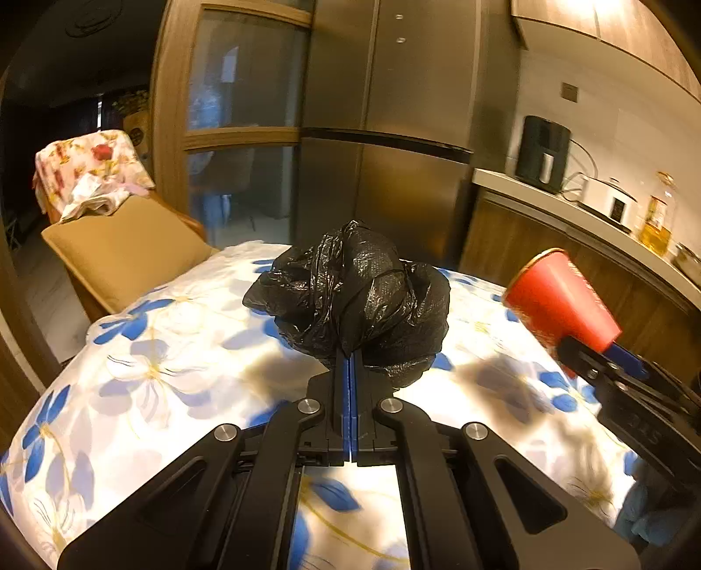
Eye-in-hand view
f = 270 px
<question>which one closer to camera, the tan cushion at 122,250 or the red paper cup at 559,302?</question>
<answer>The red paper cup.</answer>
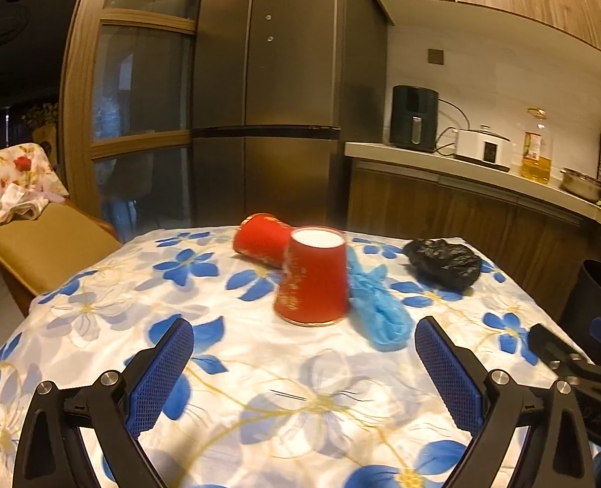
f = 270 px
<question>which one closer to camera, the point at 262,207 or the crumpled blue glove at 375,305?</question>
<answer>The crumpled blue glove at 375,305.</answer>
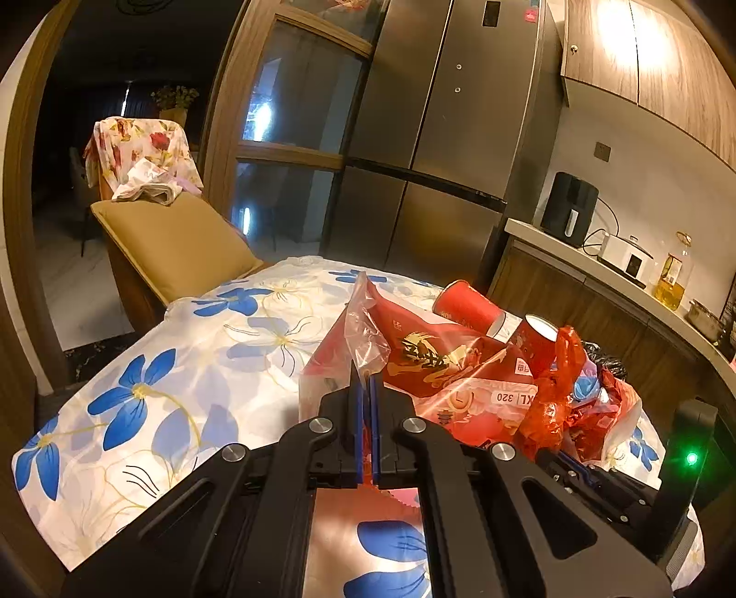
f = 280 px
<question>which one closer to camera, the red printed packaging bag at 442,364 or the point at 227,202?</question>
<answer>The red printed packaging bag at 442,364.</answer>
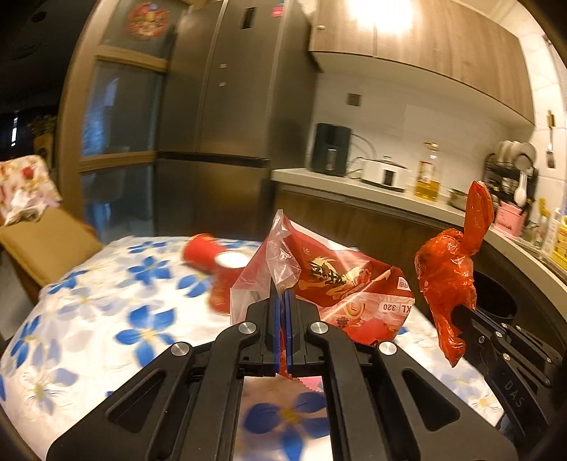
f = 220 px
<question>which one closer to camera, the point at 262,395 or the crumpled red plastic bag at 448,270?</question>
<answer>The crumpled red plastic bag at 448,270.</answer>
